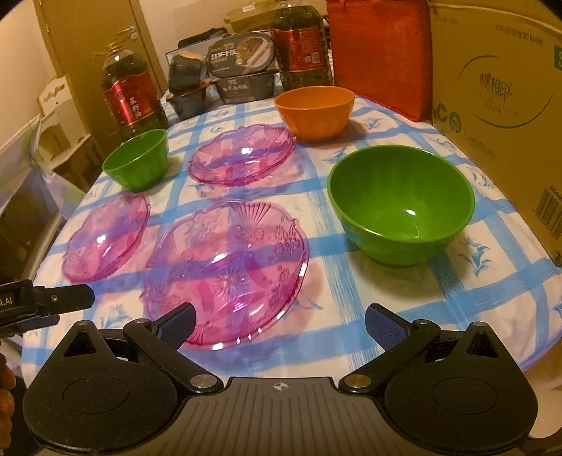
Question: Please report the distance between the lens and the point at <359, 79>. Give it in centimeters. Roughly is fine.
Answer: 58 centimeters

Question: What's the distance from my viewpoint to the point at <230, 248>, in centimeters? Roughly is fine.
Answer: 32 centimeters

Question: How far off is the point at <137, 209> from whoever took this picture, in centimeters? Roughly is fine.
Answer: 39 centimeters

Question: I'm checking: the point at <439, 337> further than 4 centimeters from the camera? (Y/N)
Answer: Y

